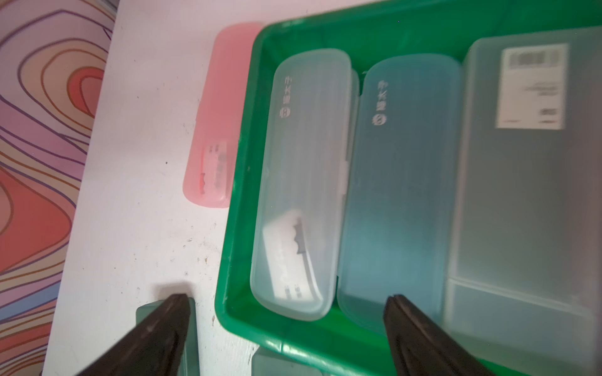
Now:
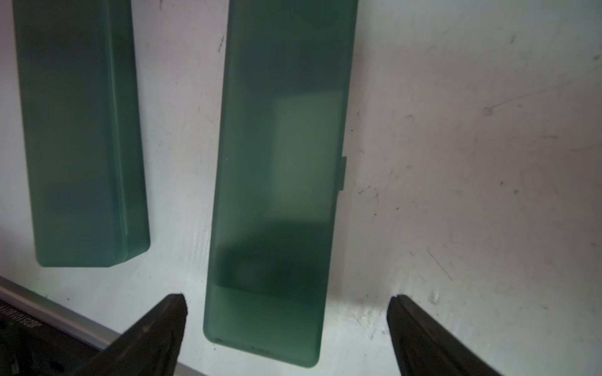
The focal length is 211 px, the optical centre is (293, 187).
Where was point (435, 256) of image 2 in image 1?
out of view
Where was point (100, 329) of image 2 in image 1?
out of view
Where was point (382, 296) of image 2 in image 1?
out of view
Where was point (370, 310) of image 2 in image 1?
out of view
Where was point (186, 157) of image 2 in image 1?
out of view
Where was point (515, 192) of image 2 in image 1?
out of view
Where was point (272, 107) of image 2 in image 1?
out of view
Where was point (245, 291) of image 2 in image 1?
out of view
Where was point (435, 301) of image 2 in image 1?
out of view
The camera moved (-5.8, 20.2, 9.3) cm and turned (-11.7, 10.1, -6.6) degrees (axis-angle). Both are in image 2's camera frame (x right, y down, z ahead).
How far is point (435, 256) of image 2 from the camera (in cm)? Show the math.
Same point in image 1: out of view, so can't triangulate
Depth ≈ 12.1 cm
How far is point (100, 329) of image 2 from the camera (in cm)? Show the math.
Same point in image 1: out of view, so can't triangulate
Depth ≈ 16.7 cm
